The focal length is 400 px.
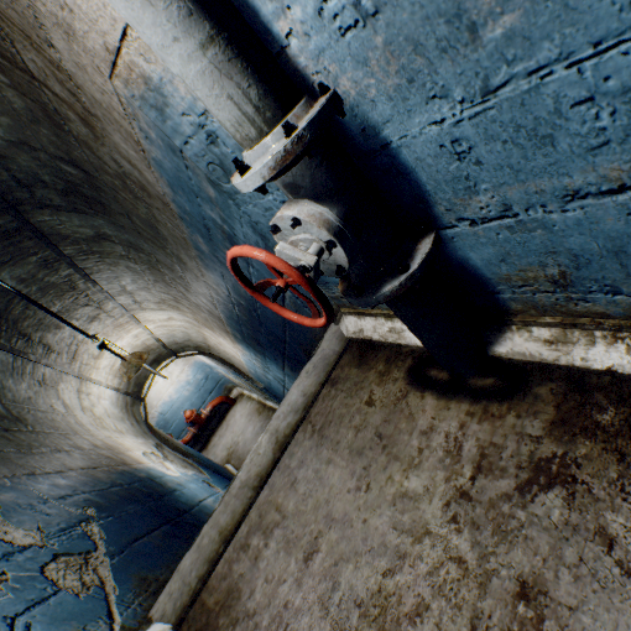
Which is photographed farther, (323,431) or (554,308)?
(323,431)

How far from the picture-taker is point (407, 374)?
177 cm

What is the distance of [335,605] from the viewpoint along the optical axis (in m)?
1.35

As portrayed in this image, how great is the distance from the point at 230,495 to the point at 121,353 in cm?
398

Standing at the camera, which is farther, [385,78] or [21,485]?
[21,485]

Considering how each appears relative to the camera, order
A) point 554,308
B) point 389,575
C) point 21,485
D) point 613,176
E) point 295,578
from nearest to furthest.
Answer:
point 613,176, point 554,308, point 389,575, point 295,578, point 21,485

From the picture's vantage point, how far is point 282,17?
90 cm

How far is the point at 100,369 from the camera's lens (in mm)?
5079

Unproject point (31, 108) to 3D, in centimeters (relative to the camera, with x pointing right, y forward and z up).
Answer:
(-144, 208, 107)

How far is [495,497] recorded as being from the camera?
1.20 m

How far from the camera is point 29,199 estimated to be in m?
2.76

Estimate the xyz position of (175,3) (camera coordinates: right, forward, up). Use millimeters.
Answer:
(-298, 844, 671)

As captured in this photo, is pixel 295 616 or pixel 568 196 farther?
pixel 295 616

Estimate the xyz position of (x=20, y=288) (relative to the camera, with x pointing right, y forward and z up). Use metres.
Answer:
(-2.38, 3.34, 0.22)

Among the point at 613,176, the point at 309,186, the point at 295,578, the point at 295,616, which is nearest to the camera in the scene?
the point at 613,176

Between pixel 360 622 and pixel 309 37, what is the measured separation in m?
1.64

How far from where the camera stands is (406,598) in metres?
1.21

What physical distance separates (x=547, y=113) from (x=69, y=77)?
1869 millimetres

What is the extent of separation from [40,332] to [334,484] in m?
3.41

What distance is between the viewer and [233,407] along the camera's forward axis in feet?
35.2

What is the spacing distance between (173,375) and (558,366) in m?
9.97

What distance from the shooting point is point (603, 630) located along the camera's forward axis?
875 mm

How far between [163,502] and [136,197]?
108 inches
